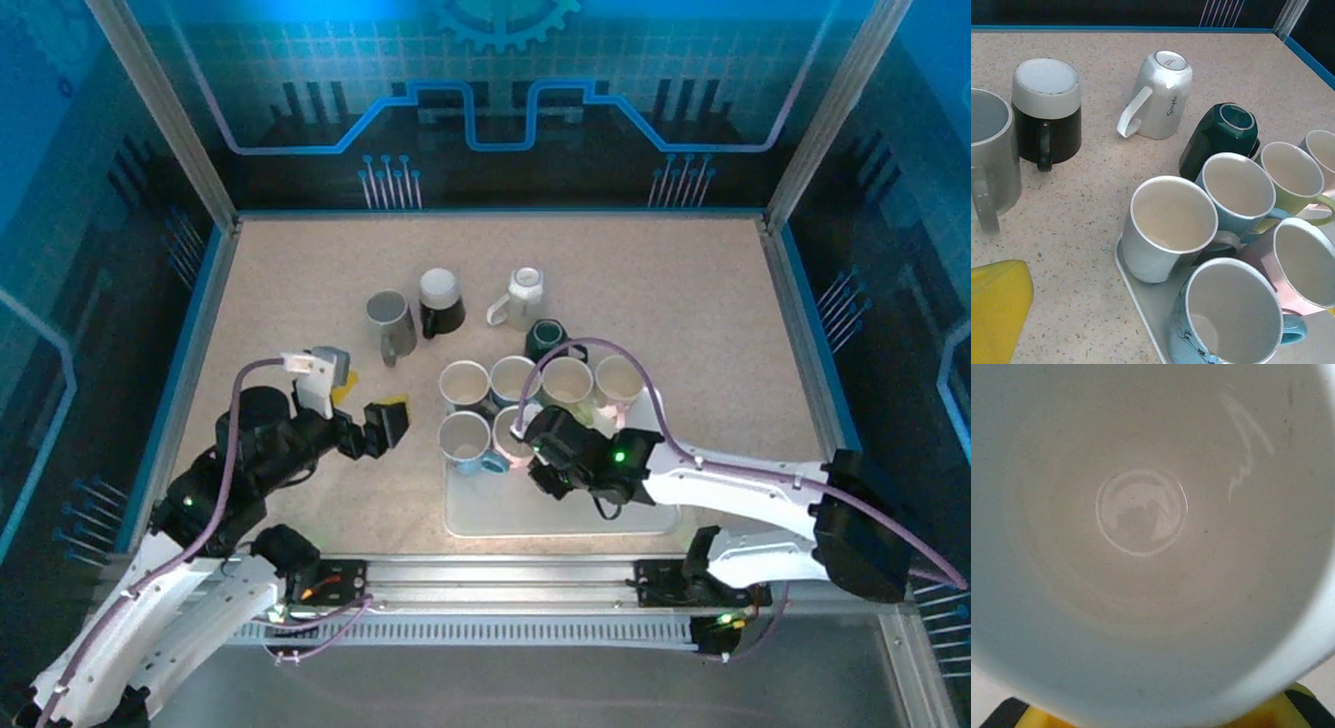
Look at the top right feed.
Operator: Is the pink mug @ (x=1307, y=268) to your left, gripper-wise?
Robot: no
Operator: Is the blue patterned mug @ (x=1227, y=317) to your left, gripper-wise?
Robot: no
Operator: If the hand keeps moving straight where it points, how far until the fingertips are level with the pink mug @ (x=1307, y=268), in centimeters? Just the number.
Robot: 17.4
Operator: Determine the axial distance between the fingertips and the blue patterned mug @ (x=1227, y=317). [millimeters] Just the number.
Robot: 140
